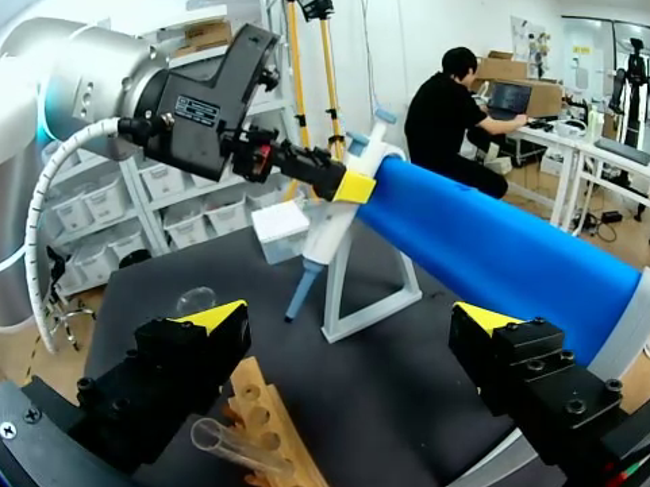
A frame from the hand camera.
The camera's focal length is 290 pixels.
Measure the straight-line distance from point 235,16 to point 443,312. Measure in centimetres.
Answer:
232.5 cm.
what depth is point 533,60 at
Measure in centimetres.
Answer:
274.1 cm.
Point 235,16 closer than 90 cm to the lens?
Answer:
No.
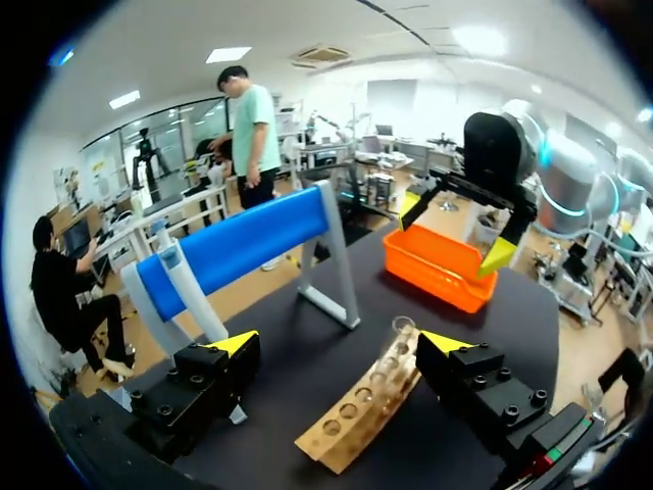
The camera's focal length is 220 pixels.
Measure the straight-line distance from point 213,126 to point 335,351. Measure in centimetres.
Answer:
591.1 cm.
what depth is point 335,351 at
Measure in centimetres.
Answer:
37.4 cm.
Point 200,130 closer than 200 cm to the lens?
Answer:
No.
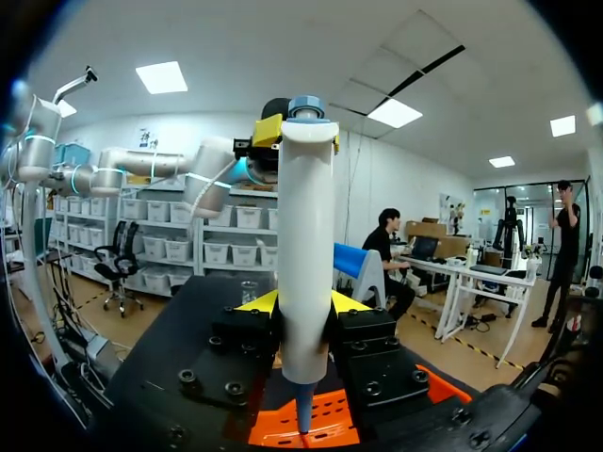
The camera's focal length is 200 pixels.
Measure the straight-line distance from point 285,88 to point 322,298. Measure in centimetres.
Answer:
253.6 cm.
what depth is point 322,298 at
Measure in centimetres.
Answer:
8.0 cm.
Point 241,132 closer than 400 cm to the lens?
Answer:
Yes.
